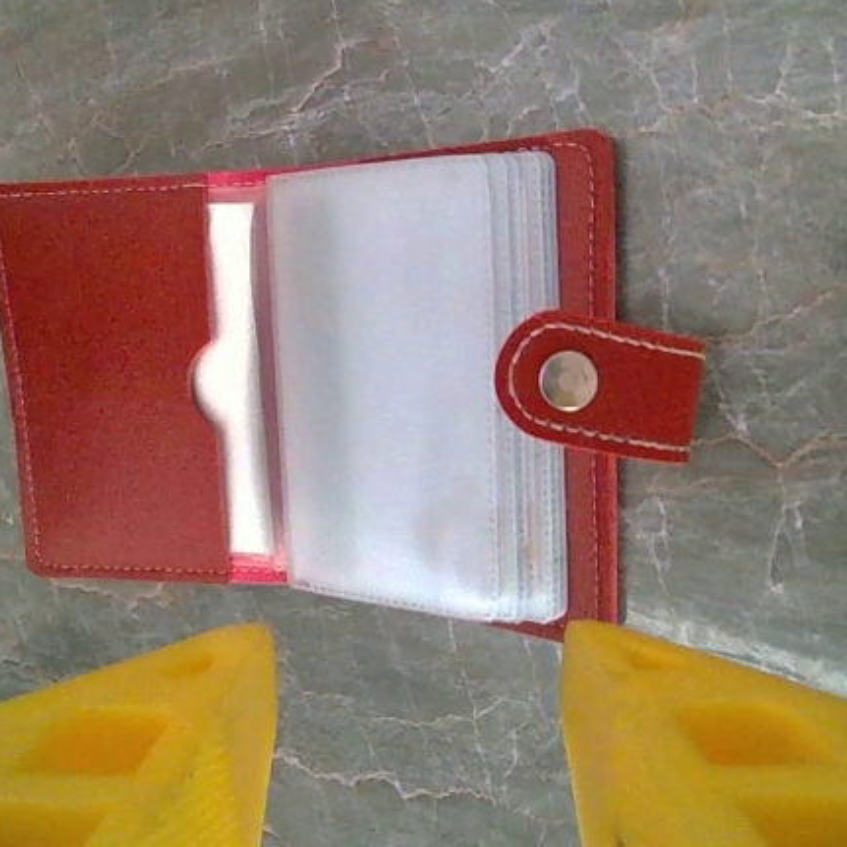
Input: the depth at the card holder at [309, 405]? Roughly is fine.
Output: The camera is 7in from the card holder at [309, 405].
Input: In this wrist-cam shot, is the pale sheet at [236, 415] on the left or the right side of the fingers?
Output: Should be left.
Input: how far forward along the tool axis is the pale sheet at [236, 415] relative to the finger tips
Roughly is fine.
Output: Roughly 4in.
Input: Is the gripper lined up with the card holder at [309, 405] to within 2in? Return a boolean.
Output: True
